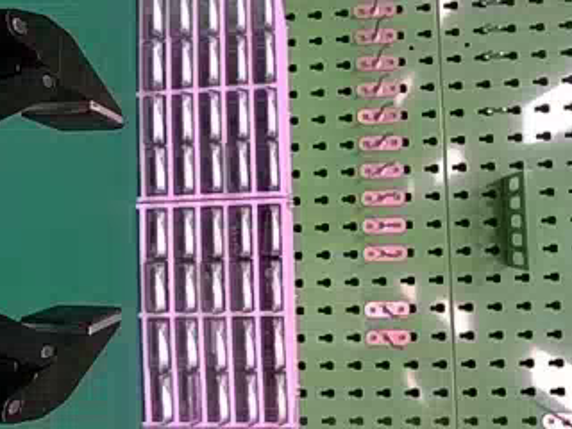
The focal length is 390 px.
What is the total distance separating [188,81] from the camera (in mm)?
574

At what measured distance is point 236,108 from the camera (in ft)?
1.890

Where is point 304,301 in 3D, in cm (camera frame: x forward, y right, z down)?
(69.8, 3.4, 15.7)

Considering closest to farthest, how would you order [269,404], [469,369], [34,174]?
[34,174], [269,404], [469,369]

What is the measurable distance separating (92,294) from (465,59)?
710mm

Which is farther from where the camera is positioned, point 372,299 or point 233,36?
point 372,299

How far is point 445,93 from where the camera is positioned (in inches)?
27.31

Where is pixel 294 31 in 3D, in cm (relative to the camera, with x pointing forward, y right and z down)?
(72.3, 1.5, -34.3)

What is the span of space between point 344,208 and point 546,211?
1.158ft

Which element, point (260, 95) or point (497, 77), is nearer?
point (260, 95)

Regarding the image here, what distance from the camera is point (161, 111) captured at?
574mm

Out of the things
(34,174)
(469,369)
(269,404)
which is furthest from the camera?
(469,369)

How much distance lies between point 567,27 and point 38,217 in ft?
2.892

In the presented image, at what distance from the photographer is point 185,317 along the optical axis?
0.559 meters

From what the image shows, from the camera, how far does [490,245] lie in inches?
26.58

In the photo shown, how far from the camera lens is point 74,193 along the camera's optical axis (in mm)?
433

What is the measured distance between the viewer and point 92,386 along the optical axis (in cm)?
44.8

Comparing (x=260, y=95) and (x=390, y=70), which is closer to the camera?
(x=260, y=95)

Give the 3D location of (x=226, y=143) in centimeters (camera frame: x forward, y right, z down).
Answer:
(56.9, -8.8, -10.4)

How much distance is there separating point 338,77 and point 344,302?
0.411 metres

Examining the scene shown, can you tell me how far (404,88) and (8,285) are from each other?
661mm

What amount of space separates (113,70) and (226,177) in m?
0.209

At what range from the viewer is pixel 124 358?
520 millimetres
